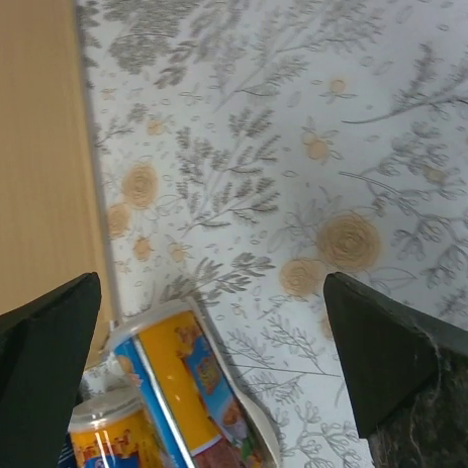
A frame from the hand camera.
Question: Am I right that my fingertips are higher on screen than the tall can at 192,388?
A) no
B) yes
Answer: B

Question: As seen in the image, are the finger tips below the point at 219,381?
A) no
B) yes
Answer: A

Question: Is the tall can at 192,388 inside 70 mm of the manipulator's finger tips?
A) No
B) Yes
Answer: A

